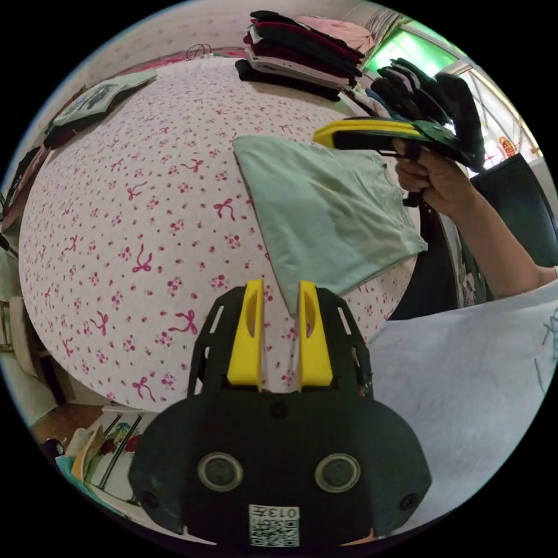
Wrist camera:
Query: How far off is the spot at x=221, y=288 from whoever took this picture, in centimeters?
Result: 18.7 cm
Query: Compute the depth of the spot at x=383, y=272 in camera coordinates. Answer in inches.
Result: 10.9 in
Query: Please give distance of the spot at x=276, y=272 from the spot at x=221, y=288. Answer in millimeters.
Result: 70 mm
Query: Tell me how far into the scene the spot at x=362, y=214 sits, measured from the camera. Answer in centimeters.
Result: 26.0 cm
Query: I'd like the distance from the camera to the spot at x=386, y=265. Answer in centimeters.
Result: 27.0 cm
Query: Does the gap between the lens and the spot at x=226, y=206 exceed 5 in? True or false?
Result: True
